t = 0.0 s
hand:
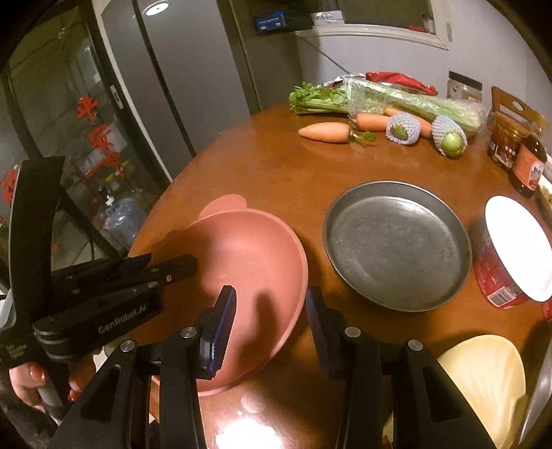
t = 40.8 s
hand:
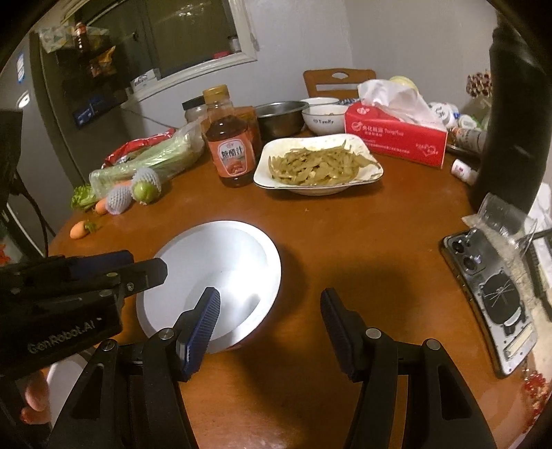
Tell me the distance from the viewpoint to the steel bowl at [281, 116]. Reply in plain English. 38.1 centimeters.
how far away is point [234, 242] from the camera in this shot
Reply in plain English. 16.7 centimeters.
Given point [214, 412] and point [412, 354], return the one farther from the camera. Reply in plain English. Point [214, 412] is deeper.
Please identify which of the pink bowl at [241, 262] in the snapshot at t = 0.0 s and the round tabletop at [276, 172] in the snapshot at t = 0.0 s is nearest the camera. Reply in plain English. The nearer one is the pink bowl.
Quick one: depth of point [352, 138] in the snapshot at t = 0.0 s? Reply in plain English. I'd say 28.5 centimeters.
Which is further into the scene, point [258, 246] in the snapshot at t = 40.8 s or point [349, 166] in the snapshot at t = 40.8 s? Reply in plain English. Point [349, 166] in the snapshot at t = 40.8 s is the farther one.
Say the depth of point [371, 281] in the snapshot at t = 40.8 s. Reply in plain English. Depth: 16.5 centimeters.
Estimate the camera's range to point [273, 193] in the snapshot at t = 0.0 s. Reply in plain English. Its depth is about 24.7 centimeters.
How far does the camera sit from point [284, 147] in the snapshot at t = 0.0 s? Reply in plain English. Looks like 31.9 centimeters.
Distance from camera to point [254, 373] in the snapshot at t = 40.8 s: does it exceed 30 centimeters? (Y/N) N
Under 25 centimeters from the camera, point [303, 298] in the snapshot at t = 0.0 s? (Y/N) Y
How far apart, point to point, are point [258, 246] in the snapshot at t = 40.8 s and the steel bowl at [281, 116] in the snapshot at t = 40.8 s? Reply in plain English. About 34.1 centimeters.
